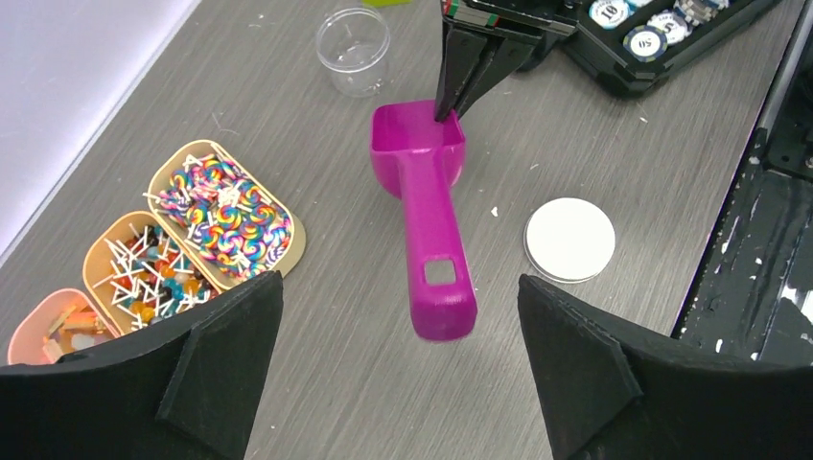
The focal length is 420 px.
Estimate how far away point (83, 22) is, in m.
0.501
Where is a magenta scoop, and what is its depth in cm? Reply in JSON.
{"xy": [430, 231], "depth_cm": 16.6}
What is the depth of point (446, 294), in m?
0.137
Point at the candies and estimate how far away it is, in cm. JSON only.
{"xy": [226, 213], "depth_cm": 44.4}
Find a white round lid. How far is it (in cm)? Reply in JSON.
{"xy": [570, 241], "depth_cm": 39.8}
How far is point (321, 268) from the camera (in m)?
0.442
